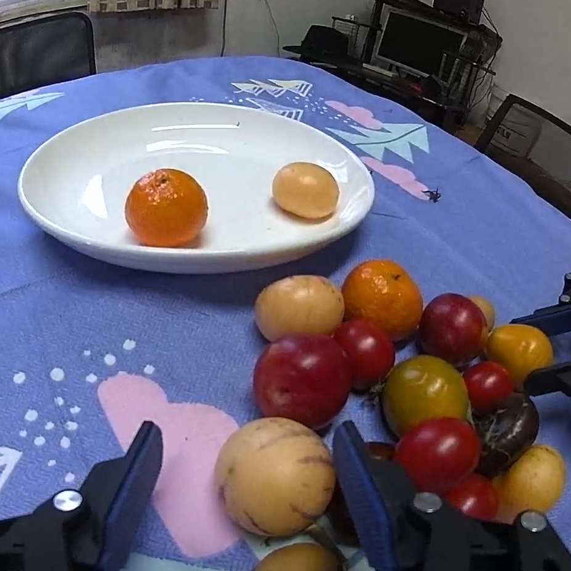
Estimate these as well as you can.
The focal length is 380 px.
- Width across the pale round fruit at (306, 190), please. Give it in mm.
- Around 46 millimeters, I'd say.
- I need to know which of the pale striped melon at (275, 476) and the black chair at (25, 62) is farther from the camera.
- The black chair is deeper.
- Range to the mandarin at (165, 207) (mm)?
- 187 millimeters.
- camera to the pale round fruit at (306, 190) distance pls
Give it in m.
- I'd say 0.231 meters.
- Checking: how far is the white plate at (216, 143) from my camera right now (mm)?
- The depth is 323 millimeters.
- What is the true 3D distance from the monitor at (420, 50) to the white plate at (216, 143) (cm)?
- It comes to 163.6 centimeters.
